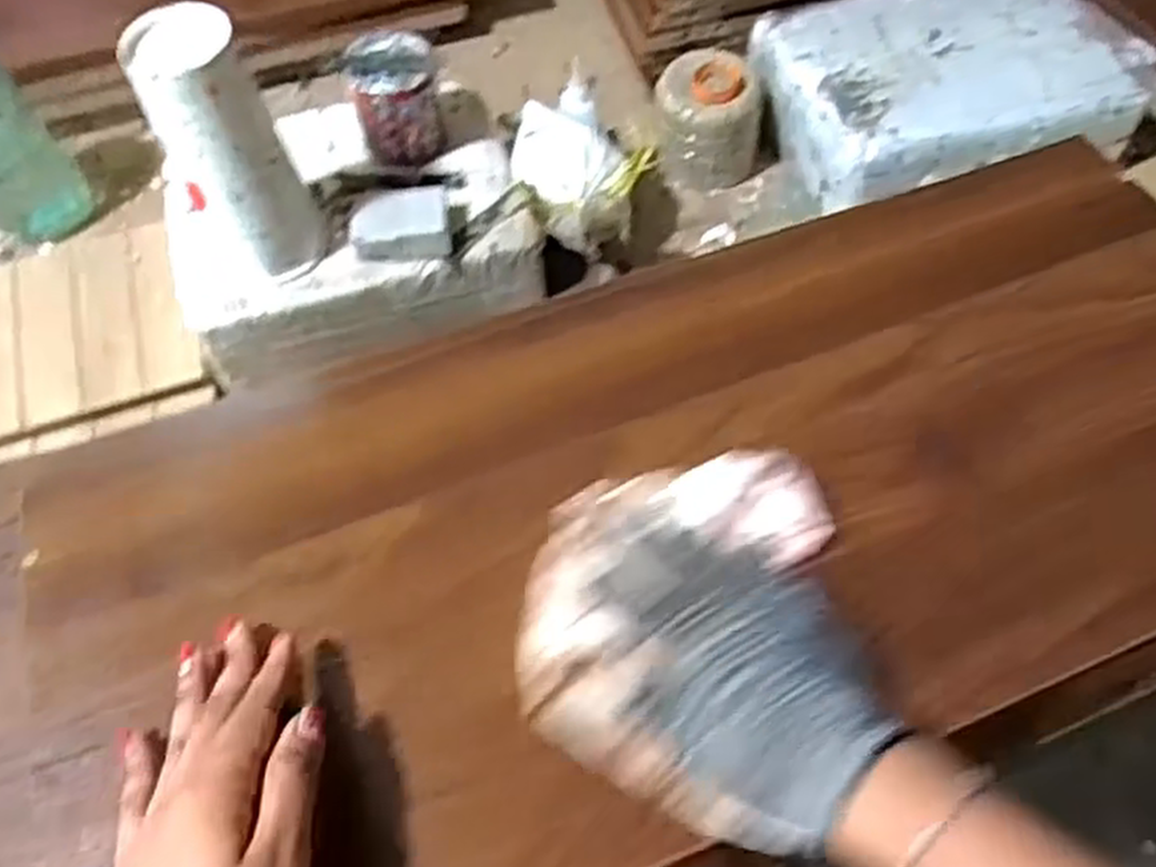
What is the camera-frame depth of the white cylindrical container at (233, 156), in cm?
61.9
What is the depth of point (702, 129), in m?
0.797
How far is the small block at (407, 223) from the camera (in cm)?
69.2
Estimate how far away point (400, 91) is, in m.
0.681
